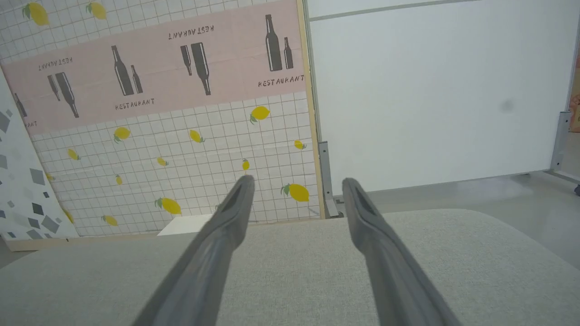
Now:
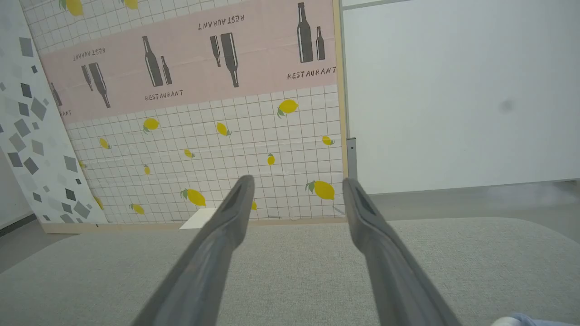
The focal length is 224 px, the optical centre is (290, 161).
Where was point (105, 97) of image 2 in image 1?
[73, 107]
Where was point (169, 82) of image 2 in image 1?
[140, 91]
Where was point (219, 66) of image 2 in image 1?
[190, 74]
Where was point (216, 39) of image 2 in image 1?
[187, 48]
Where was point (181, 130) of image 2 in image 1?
[154, 138]
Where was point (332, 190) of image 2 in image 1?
[307, 192]
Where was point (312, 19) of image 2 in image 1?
[280, 30]
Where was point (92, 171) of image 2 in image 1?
[60, 183]
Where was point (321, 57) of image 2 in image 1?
[290, 66]
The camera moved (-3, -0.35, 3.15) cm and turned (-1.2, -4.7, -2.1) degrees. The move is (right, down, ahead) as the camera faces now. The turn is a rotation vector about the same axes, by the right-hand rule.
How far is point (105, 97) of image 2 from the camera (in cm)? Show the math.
In image 1: (73, 107)
Lens distortion: too large to triangulate
Depth ≈ 93.7 cm
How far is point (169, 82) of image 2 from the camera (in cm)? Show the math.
In image 1: (140, 91)
Lens distortion: small
Without the rotation = (140, 91) rotated by (1.2, 4.7, 2.1) degrees = (167, 84)
Disparity in x = 167 - 169 = -2 px, too small to triangulate
Depth ≈ 88.1 cm
